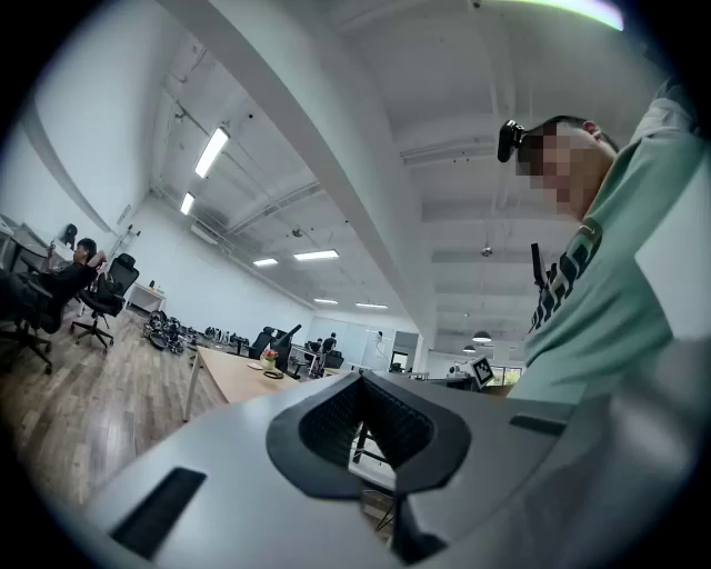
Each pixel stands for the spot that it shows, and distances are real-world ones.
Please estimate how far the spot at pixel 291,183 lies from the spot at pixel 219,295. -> Roughly 463.0 centimeters.
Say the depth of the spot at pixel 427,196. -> The camera is 242.4 centimeters from the spot at pixel 427,196.
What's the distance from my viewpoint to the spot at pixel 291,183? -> About 256.4 centimeters.
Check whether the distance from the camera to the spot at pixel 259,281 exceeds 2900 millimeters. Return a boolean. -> True
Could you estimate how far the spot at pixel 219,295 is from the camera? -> I'd estimate 472.9 centimeters.
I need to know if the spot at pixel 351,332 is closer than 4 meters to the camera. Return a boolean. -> False
